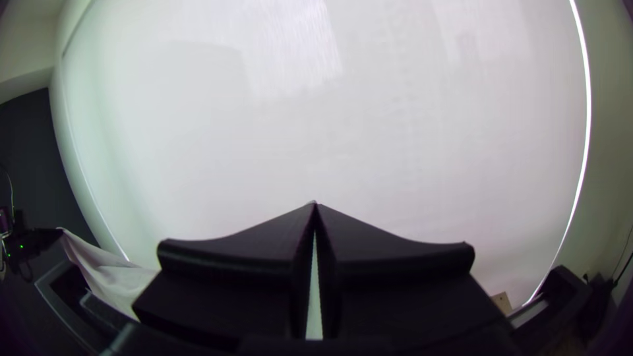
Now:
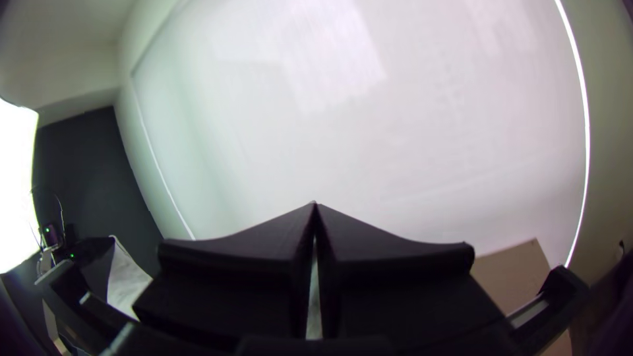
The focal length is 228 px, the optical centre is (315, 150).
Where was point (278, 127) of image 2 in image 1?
[185, 142]
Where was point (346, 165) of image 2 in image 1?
[271, 206]
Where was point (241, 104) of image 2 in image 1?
[145, 104]
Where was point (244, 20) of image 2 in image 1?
out of view
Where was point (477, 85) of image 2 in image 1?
[478, 117]
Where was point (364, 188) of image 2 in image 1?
hidden
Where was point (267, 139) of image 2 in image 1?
[173, 155]
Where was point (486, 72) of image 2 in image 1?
[494, 101]
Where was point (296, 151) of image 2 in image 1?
[207, 177]
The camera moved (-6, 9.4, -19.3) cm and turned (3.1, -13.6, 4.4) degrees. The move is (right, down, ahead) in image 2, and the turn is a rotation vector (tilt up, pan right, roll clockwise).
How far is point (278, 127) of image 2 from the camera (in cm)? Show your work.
Match in image 1: (185, 142)
Lens distortion: too large to triangulate
Estimated depth: about 68.3 cm
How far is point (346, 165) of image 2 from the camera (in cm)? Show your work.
Match in image 1: (271, 206)
Lens distortion: small
With the camera's turn undone = (271, 206) rotated by (-3.1, 13.6, -4.4) degrees = (330, 220)
Shift in y = 220 - 165 = 55 px
Pixels from centre = 220 - 150 = 70 px
Depth = (focal length * move down - pixels from centre * move ahead) / shift = (228 * 9.4 - 70 * (-19.3)) / 55 = (2143.2 - (-1351)) / 55 = 3494.2 / 55 = 63.5 cm
